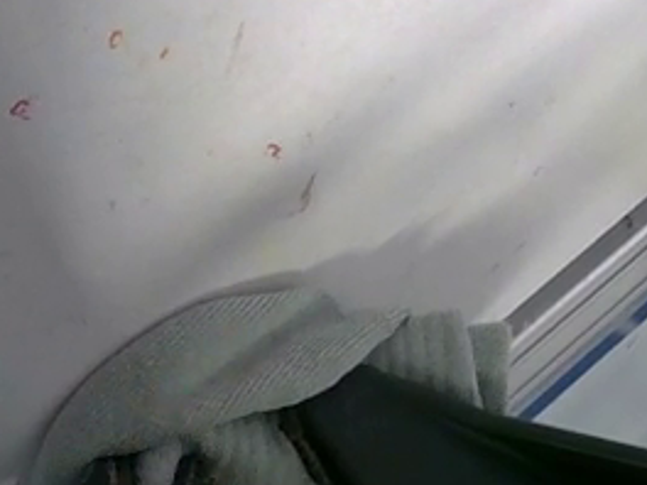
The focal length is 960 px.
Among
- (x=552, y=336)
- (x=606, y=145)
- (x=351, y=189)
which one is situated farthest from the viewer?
(x=552, y=336)

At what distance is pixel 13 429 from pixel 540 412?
0.23 meters

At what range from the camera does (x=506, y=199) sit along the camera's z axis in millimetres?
201

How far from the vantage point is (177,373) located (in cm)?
14.0

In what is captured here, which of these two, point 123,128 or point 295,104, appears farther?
point 295,104

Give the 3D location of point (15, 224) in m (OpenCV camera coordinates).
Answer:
(-0.034, -0.002, 0.105)

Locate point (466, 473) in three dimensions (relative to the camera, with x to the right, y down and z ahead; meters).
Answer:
(0.022, 0.036, 0.148)

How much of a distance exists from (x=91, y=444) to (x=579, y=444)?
0.252ft

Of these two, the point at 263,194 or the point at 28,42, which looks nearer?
the point at 28,42

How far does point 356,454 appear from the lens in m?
0.14

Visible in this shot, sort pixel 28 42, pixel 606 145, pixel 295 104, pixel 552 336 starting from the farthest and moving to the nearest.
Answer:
pixel 552 336 > pixel 606 145 > pixel 295 104 > pixel 28 42

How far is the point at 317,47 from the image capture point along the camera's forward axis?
0.408ft

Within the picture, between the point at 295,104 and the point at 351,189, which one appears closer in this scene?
the point at 295,104

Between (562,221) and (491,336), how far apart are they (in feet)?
0.23

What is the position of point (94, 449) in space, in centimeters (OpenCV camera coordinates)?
(-3.3, 3.0, 13.5)

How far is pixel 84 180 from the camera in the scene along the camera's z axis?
0.356 feet

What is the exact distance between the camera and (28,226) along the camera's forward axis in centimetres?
10.6

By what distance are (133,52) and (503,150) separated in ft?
0.32

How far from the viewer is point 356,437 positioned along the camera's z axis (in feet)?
0.48

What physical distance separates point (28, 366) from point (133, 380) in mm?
19

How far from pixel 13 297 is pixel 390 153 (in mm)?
67

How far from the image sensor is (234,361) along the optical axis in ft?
0.48

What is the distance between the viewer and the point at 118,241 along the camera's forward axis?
12.0cm
